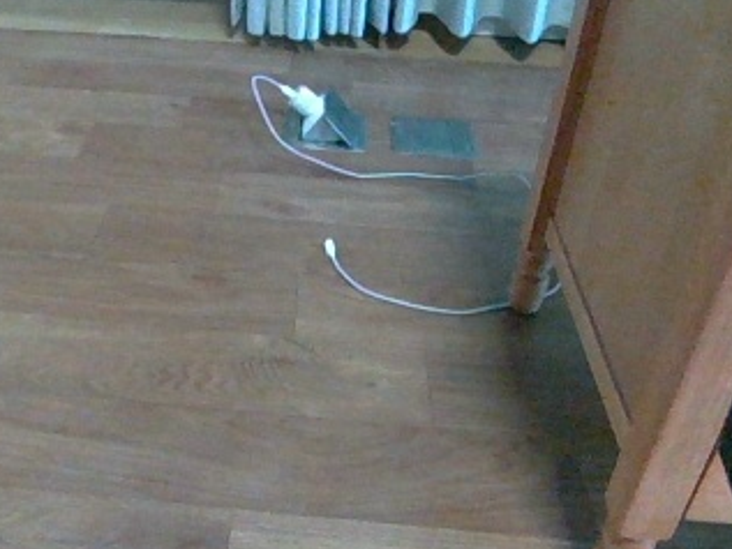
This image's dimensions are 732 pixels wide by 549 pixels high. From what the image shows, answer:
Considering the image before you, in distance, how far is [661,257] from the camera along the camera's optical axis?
65.3 cm

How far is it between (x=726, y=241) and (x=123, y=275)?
2.186ft

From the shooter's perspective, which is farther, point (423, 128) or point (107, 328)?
point (423, 128)

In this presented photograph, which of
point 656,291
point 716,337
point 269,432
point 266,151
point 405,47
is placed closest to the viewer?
point 716,337

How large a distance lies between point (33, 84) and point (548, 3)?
86.4cm

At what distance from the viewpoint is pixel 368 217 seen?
3.851ft

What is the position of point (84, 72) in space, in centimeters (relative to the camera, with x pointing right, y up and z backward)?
(-44.7, 32.1, -141.1)

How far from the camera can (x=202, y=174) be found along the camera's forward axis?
47.53 inches

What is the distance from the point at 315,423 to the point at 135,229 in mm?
365

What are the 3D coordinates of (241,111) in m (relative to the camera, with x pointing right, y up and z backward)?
(-0.189, 0.245, -1.371)

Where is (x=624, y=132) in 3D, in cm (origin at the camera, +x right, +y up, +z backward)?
(20.1, 11.2, -75.4)

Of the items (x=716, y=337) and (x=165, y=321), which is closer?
(x=716, y=337)

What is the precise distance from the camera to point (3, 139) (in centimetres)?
121.5

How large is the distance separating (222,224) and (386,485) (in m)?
0.429

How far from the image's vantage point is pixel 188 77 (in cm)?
144.7

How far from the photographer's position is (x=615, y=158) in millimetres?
771

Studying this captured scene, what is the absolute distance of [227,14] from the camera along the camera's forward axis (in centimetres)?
167.3

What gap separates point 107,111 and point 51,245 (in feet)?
1.149

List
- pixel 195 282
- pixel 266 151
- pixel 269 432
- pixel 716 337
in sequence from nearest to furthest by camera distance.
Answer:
pixel 716 337, pixel 269 432, pixel 195 282, pixel 266 151

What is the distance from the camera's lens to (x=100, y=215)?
110.2 cm

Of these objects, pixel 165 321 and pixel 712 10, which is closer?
pixel 712 10

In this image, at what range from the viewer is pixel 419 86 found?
4.961ft

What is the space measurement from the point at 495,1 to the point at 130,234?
0.856m
